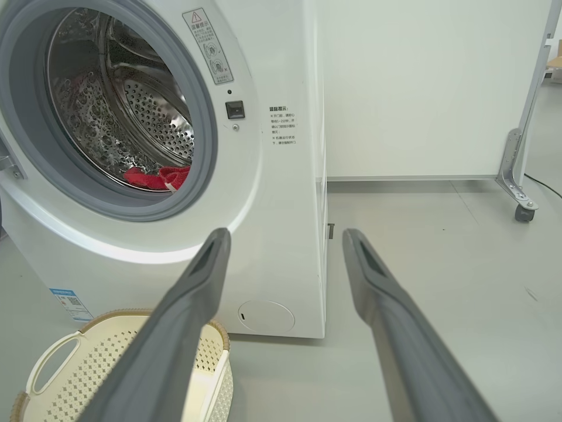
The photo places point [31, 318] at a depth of 679 mm.
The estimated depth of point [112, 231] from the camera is 476 mm.
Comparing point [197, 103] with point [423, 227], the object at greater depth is point [423, 227].
